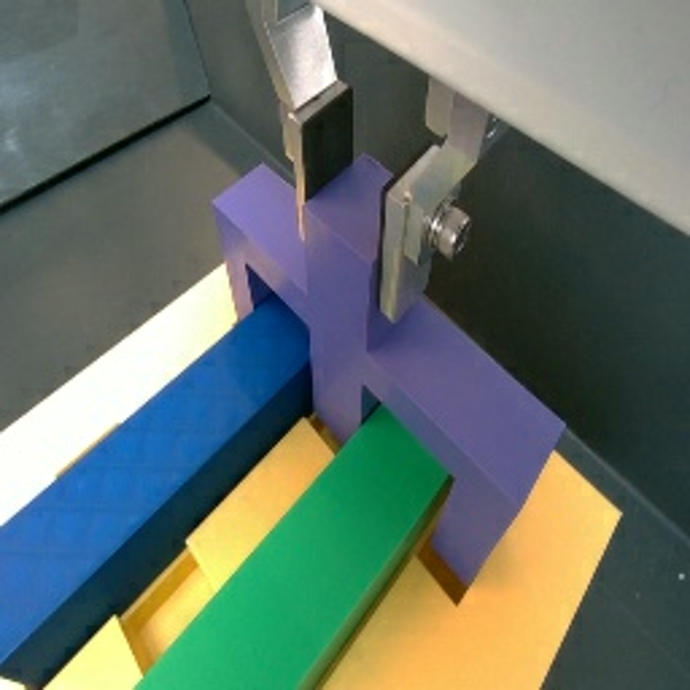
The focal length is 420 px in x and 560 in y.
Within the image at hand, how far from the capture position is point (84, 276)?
332mm

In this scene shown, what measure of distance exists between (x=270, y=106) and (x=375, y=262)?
12.05 inches

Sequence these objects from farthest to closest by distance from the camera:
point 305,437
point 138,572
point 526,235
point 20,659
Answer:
point 526,235 > point 305,437 > point 138,572 > point 20,659

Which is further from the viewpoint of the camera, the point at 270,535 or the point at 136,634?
the point at 136,634

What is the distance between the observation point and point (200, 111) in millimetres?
449

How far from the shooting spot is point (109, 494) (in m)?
0.163

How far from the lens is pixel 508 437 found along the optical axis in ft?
0.457

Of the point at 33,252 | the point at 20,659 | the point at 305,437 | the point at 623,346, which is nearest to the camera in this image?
the point at 20,659

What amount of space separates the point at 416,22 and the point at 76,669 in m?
0.196

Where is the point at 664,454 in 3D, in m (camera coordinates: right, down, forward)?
(0.186, 0.047, 0.237)

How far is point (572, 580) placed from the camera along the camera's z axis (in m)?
0.176

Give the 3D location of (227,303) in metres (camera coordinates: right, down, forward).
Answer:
(-0.065, -0.018, 0.248)

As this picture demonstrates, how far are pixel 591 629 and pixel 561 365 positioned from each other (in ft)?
0.371

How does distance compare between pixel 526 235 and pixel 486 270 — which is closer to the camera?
pixel 526 235

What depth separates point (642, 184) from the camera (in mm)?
62

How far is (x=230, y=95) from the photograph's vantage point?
0.431 m

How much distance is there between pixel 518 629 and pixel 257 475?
120 millimetres

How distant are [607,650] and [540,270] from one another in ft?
0.524

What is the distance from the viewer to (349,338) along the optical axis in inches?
6.15

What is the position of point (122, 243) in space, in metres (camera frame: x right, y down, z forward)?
(-0.180, -0.063, 0.351)

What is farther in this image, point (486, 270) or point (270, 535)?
point (486, 270)

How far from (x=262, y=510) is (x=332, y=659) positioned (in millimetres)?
57

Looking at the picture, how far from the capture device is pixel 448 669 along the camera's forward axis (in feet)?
0.525
